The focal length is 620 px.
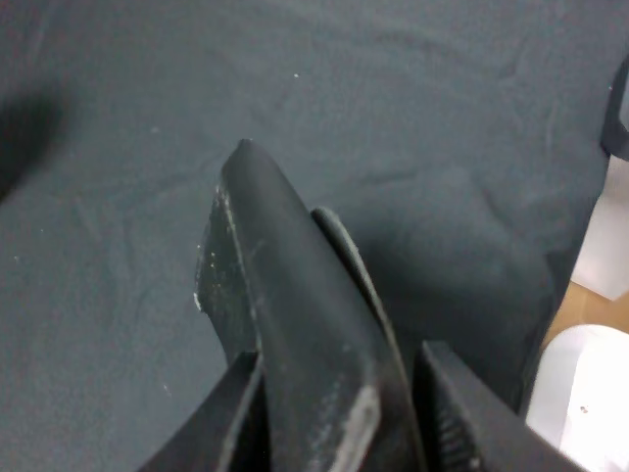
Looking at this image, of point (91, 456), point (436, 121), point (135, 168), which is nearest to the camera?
point (91, 456)

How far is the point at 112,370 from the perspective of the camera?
360mm

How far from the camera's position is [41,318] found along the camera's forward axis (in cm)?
37.0

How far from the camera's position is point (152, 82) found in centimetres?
45.2

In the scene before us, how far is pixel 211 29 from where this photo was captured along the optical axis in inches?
18.88

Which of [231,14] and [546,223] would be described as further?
[231,14]

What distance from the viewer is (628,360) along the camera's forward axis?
61.7 centimetres

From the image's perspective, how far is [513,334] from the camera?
0.391 metres

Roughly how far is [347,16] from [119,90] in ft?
0.613

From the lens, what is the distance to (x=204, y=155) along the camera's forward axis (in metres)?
0.430

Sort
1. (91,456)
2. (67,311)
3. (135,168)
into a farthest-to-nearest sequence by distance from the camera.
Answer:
(135,168)
(67,311)
(91,456)

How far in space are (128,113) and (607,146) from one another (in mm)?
347

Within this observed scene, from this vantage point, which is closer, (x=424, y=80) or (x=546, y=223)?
(x=546, y=223)

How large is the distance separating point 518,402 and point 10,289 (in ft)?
1.019

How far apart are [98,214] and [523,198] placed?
28.7cm

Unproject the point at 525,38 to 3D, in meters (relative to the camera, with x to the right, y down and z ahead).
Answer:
(0.169, -0.158, 0.502)

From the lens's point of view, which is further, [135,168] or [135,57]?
[135,57]

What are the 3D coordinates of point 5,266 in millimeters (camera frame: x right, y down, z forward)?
(-189, 18, 382)

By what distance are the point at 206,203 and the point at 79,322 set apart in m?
0.108

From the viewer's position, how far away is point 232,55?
46.9cm

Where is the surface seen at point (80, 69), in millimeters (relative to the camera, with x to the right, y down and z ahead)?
(-169, -120, 451)

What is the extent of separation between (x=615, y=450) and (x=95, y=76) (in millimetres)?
545

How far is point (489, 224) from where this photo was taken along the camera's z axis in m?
0.424
